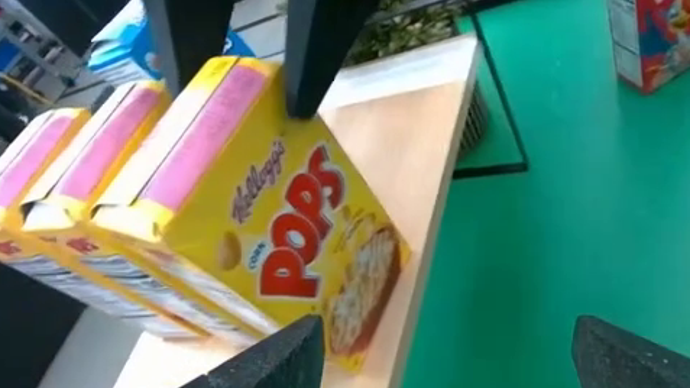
<question>How far must you still advance to be level with the blue box at (122, 60)?</question>
<answer>That'd be 18.0 cm.</answer>
<question>How far must you still advance to be level with the yellow box at (61, 197)?</question>
<answer>That'd be 6.2 cm.</answer>
<question>Find the gripper-frame vertical offset from the pointing axis to the yellow box at (61, 197).</question>
<answer>Around 1.8 cm up, I think.</answer>
<question>Please give the horizontal and the vertical move that line up the jaws with the blue box at (122, 60).</question>
<answer>Translate 16.8 cm to the left and 6.8 cm up.</answer>
<question>Identify whether the yellow box at (61, 197) is left or right of the gripper in the image.</question>
<answer>Left!</answer>
